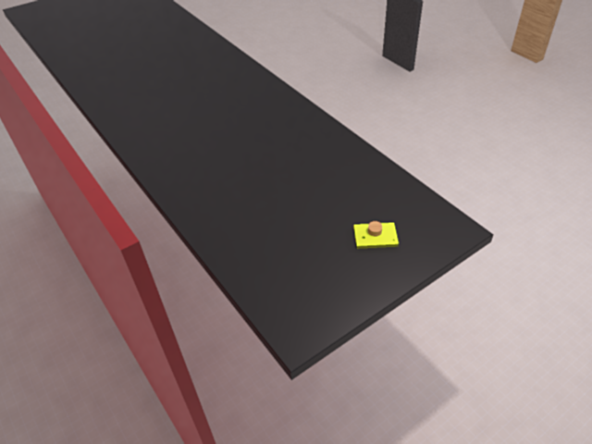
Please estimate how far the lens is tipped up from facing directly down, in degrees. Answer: 44°
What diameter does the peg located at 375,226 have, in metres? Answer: 0.032 meters
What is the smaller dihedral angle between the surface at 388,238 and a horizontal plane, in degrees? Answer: 1°
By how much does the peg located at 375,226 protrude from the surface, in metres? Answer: 0.016 meters
